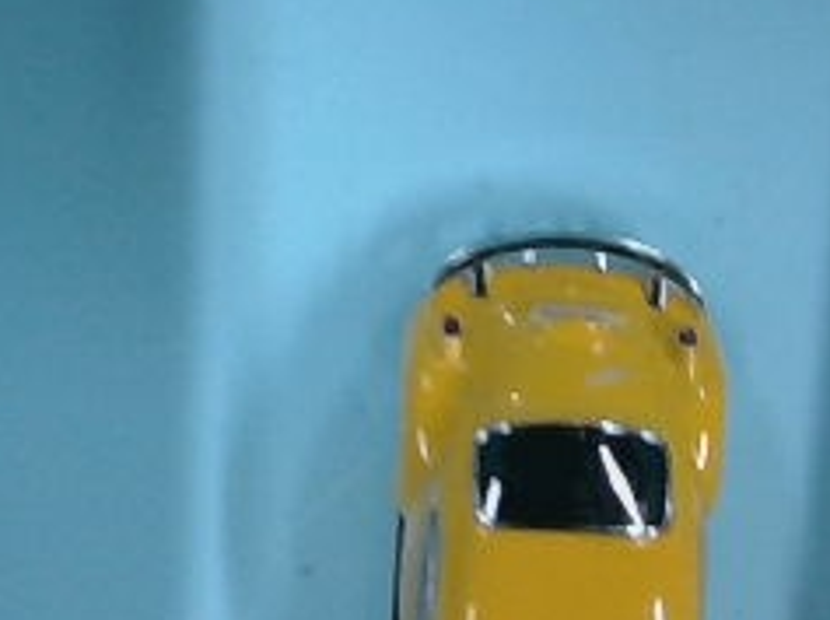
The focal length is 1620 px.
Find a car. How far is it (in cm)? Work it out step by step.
Pixel: (562, 380)
Edges: (393, 598), (701, 619)
Apparent size = √((701 − 393)² + (619 − 598)²) = 309 px
Real size ≈ 4.4 cm
Depth = focal length × real size ÷ apparent size = 1620 × 4.4 ÷ 309 = 23.1 cm
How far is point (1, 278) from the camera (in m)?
0.240
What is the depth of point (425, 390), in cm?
23.2
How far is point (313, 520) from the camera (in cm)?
25.3
